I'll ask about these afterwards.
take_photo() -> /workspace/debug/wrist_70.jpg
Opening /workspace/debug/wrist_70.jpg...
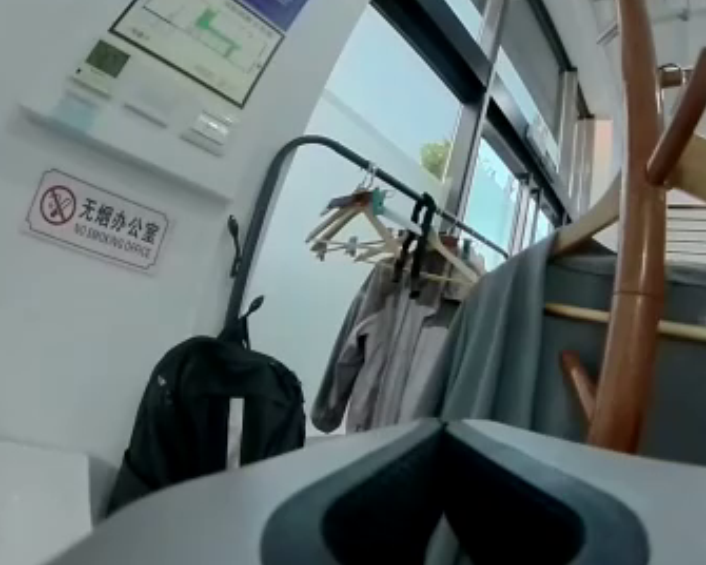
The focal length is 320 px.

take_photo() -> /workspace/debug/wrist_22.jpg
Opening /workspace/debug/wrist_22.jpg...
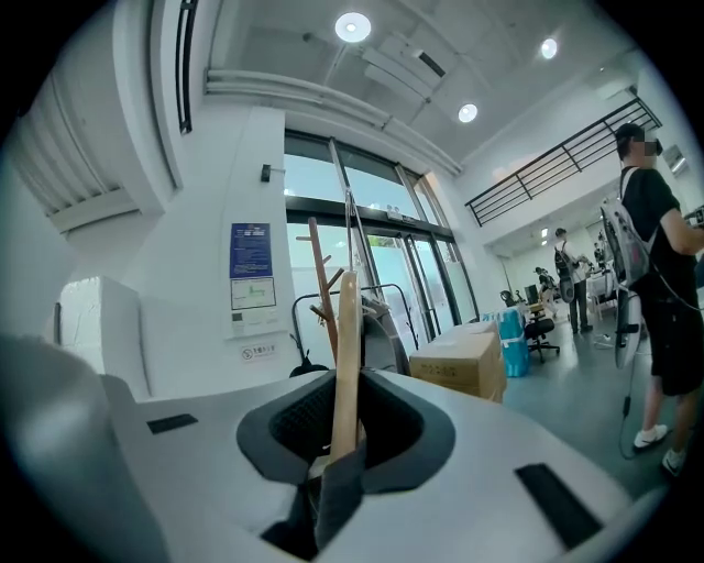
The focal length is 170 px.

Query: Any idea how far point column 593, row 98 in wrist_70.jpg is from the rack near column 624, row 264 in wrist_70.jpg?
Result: approx. 454.2 cm
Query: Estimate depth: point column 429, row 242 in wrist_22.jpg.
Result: approx. 281.4 cm
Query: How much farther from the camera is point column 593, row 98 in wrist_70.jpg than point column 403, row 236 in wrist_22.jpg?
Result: 48.2 cm
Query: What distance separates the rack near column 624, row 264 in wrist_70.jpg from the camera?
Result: approx. 14.8 cm
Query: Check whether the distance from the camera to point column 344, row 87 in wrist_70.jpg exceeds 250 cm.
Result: no
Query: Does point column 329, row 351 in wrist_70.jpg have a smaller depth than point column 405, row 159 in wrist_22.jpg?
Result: yes
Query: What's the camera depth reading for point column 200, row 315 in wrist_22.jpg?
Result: approx. 81.4 cm
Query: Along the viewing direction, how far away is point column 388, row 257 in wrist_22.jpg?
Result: approx. 219.1 cm
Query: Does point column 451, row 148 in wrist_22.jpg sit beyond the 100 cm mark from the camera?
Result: yes
